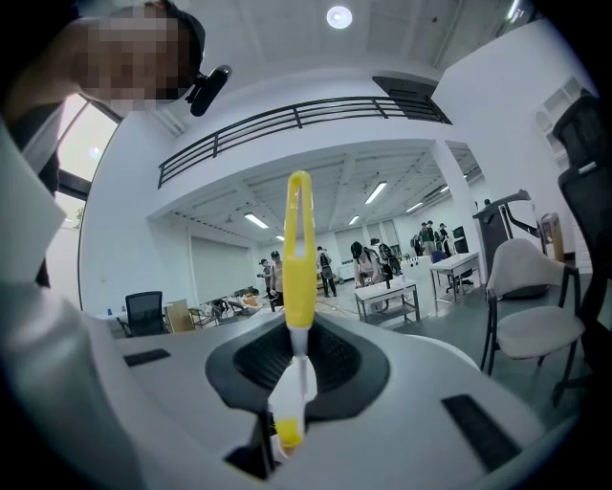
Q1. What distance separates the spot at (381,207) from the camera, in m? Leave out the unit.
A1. 4.95

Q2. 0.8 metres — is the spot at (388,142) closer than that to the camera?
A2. no

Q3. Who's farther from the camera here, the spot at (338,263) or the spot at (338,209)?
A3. spot at (338,263)

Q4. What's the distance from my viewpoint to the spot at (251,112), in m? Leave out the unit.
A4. 2.21

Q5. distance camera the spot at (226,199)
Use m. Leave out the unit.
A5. 2.76

